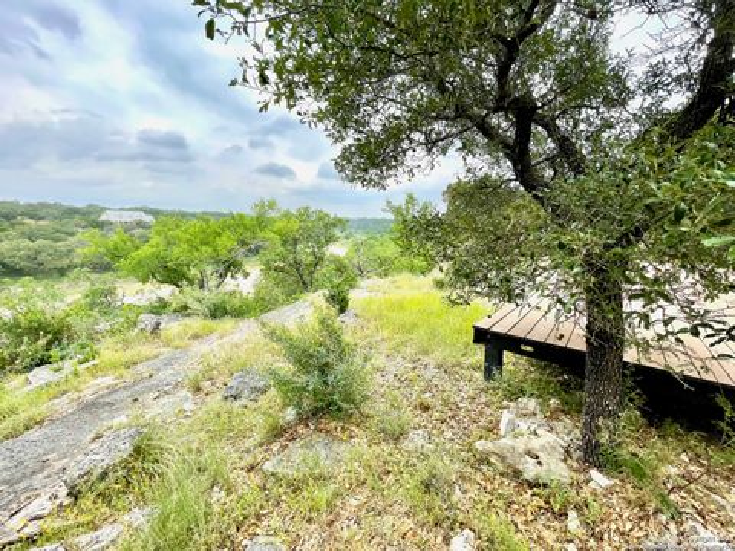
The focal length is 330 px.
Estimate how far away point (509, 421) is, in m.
2.64
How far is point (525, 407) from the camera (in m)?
2.97
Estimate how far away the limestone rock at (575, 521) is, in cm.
186.8
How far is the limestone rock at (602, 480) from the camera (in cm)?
213.9
